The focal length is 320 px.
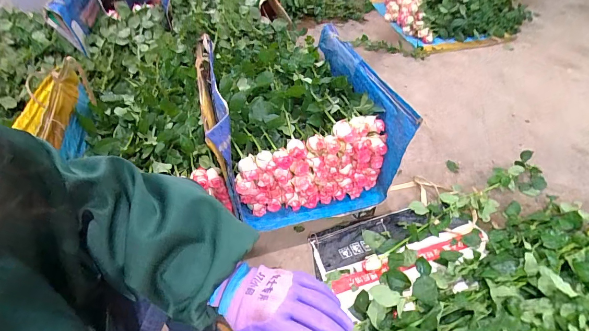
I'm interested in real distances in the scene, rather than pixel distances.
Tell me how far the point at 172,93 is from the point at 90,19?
1.051 feet

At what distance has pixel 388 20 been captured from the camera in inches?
75.71

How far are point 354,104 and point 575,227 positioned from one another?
0.673 metres

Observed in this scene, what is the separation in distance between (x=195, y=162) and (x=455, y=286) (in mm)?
761

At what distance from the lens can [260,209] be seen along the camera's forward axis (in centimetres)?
84.7

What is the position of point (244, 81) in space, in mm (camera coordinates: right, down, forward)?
(-174, -291, 1090)

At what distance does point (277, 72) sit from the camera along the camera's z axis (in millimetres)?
1138

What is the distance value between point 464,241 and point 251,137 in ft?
2.082

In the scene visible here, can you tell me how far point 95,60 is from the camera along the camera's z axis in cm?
88.0

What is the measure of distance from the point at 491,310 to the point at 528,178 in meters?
0.531

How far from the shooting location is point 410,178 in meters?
1.046

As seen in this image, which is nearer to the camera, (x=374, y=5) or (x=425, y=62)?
(x=425, y=62)

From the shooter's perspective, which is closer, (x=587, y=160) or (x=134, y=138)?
(x=134, y=138)

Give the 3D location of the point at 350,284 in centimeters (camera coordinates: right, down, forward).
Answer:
(14.1, 30.2, 80.4)

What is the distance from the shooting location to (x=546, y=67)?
1492 mm

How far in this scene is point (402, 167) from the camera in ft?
3.520

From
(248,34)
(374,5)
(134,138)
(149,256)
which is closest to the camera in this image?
(149,256)

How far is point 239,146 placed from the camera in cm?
87.9

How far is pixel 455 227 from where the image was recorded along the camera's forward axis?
89.6 centimetres

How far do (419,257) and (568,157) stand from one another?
74.3 cm

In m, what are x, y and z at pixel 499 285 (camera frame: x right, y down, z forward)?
(0.475, 0.279, 0.732)

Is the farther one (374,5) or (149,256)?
(374,5)

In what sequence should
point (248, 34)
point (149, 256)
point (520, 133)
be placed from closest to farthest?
point (149, 256), point (520, 133), point (248, 34)
